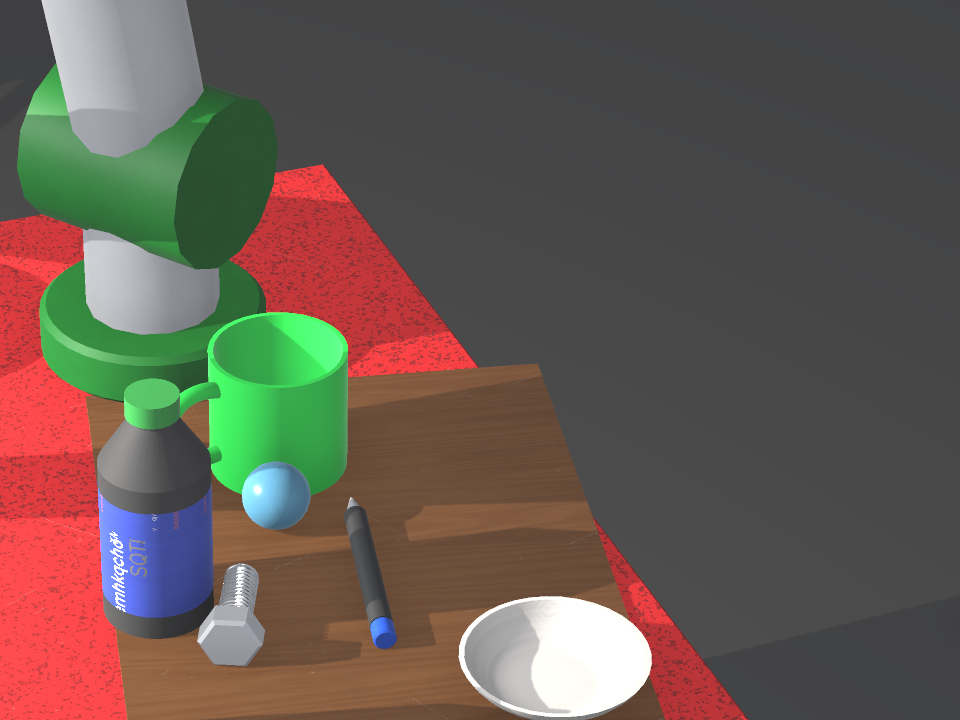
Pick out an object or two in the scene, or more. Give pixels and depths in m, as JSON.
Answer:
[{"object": "mug", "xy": [276, 412], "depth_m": 1.767}, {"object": "bolt", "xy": [233, 620], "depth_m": 1.653}]

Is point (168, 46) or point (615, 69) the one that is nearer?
point (168, 46)

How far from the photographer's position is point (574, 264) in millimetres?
3495

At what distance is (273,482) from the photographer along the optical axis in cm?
175.3

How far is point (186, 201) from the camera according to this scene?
1.805 metres

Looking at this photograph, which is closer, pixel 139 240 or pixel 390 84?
pixel 139 240

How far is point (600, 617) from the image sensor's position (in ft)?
5.535

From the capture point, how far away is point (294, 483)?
69.16 inches

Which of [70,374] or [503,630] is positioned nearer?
[503,630]

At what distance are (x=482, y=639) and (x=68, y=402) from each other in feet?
1.175

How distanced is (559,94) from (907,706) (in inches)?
48.70

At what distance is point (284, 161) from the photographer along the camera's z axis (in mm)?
3676

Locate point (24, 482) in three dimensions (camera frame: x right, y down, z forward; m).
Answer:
(-0.272, 0.073, 1.814)

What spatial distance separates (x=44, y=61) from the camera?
3.875 m

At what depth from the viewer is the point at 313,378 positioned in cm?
184.3

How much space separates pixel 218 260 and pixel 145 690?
1.048 feet

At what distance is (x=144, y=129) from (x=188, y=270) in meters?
0.112

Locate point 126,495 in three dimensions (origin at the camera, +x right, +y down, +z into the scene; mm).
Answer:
(-190, 73, 1637)
